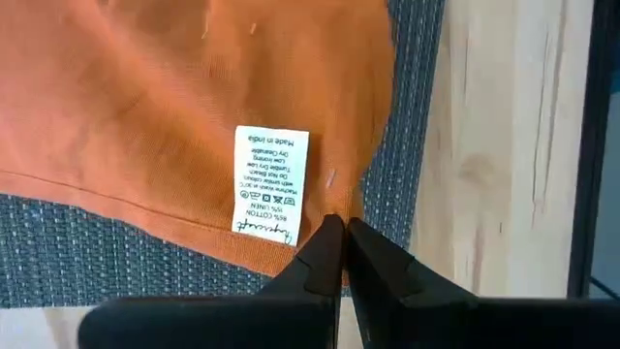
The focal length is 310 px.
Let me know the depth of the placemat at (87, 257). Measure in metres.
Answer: 0.183 m
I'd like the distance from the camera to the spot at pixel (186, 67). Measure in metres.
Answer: 0.155 m
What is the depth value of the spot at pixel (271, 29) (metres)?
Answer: 0.154 m
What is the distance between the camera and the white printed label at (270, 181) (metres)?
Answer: 0.158 m
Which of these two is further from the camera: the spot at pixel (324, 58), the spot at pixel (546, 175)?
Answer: the spot at pixel (546, 175)
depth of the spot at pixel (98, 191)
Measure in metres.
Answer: 0.167 m
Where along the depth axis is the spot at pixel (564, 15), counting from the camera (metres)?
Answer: 0.196 m
